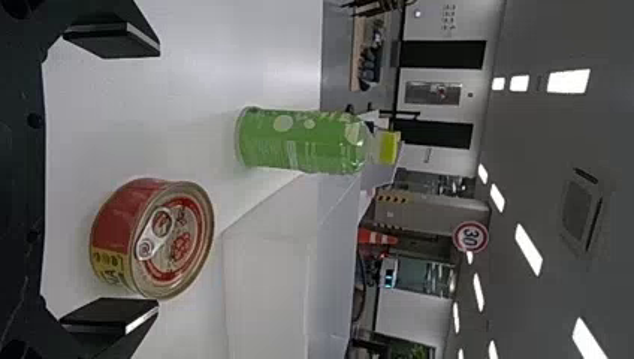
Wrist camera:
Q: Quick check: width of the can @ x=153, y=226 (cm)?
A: Approx. 8.2 cm
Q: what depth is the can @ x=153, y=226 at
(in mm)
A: Approx. 196 mm
